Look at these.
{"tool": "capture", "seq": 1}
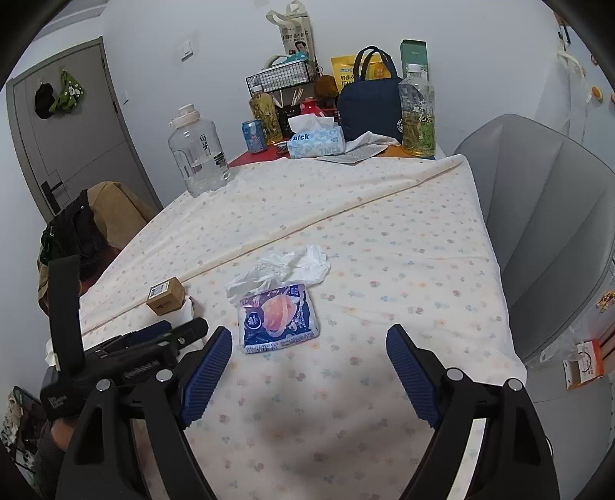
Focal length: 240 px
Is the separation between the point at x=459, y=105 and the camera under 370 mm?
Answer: Nope.
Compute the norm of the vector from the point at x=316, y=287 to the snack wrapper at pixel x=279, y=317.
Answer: ~61 mm.
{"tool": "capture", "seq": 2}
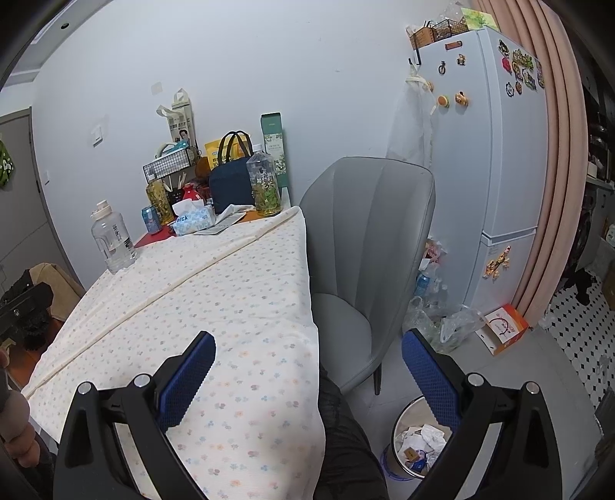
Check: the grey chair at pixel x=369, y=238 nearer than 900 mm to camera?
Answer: Yep.
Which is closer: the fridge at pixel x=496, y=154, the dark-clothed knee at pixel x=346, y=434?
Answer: The dark-clothed knee.
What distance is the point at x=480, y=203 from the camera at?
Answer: ~732 mm.
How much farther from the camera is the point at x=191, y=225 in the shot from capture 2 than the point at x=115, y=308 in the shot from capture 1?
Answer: 413 mm.
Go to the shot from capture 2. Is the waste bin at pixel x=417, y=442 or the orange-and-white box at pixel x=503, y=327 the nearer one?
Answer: The waste bin.
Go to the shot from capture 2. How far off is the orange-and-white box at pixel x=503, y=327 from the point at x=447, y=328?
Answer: ~411 mm.
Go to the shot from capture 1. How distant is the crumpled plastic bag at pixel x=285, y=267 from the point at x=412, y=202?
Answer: ~228 mm.
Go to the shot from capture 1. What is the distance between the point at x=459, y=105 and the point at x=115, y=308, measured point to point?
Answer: ~1163 mm.
